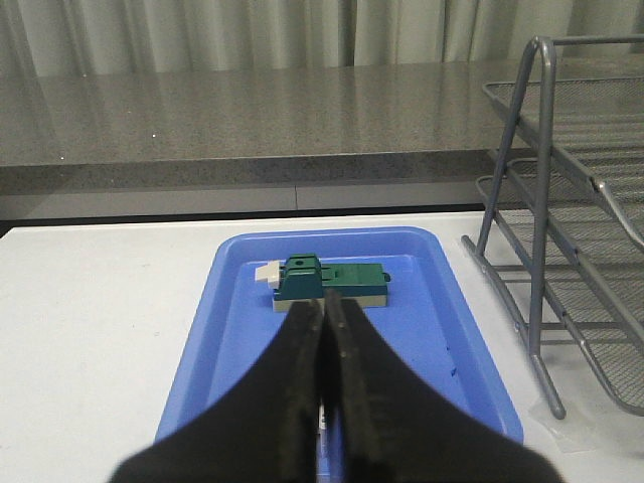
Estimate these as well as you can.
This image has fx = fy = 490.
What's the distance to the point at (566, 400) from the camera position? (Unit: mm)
It's 408 millimeters away.
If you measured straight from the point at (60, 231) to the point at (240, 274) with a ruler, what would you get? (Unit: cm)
Roughly 29.4 centimeters.
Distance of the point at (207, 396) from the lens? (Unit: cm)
It's about 41.7 centimeters away.
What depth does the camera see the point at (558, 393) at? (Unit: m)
The point at (558, 393) sits about 0.415 meters away.
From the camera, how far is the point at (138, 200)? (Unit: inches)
I'd estimate 27.3 inches.
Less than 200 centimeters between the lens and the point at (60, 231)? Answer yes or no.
Yes
